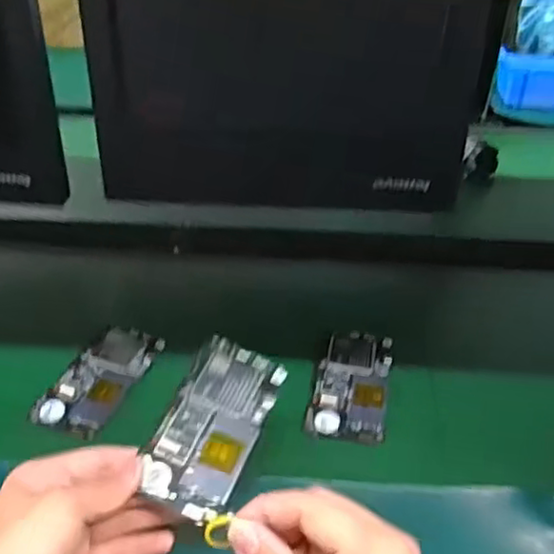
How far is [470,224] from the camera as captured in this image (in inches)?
35.96

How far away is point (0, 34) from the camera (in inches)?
23.49

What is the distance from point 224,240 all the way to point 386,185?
19.0cm

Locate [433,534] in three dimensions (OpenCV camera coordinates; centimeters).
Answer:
(11.1, 18.3, 46.6)

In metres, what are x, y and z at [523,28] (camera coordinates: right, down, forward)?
(0.499, -0.505, 1.337)

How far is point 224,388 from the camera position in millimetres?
466

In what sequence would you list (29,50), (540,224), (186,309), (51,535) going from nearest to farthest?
(51,535) → (29,50) → (186,309) → (540,224)

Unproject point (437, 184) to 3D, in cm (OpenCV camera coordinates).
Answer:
(16.4, -9.5, 67.2)

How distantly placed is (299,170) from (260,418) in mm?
320

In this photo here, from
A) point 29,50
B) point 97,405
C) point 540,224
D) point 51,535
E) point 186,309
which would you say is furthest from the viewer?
point 540,224

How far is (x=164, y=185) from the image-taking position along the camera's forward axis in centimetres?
71.1

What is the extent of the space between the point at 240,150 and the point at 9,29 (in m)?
0.245

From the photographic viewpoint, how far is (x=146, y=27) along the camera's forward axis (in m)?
0.626

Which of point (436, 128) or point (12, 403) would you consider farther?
point (436, 128)

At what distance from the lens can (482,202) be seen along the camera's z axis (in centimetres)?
90.4

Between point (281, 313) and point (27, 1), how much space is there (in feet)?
1.297

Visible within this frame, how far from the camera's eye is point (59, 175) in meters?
0.703

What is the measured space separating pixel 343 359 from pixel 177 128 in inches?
11.72

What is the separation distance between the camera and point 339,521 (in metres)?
0.313

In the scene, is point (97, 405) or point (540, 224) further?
point (540, 224)

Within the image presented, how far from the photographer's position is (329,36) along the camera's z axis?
0.625m

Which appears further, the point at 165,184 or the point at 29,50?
the point at 165,184

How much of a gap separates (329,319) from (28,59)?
0.401m
